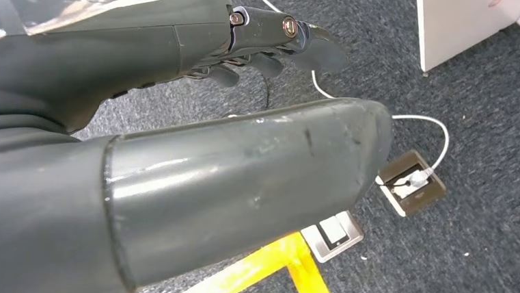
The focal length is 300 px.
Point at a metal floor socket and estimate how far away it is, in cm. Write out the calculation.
Pixel: (331, 236)
Edges: (310, 247), (355, 221)
Apparent size = sqrt((355 - 310)^2 + (247 - 221)^2) = 52 px
True size ≈ 11.9 cm
Distance from the camera = focal length * true size / apparent size = 300 * 11.9 / 52 = 68.7 cm
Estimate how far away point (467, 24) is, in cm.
64.5
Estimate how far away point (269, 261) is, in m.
0.685
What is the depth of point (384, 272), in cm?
62.5
